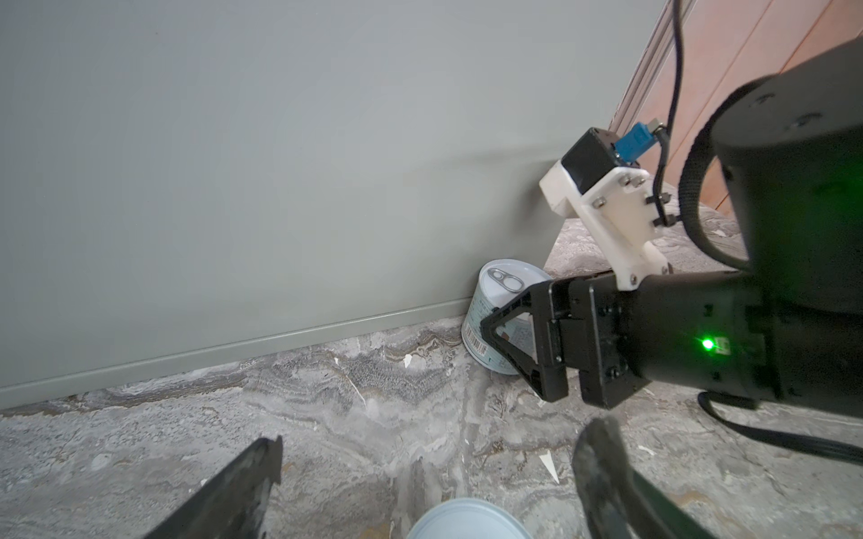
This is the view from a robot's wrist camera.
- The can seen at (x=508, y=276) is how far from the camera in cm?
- Roughly 26.8 cm
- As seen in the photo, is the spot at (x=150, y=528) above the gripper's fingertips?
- No
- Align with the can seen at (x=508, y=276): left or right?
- Right
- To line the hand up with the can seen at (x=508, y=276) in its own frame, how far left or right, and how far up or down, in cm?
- 7.9 cm to the right, 3.2 cm down
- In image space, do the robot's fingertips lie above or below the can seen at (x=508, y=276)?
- Below
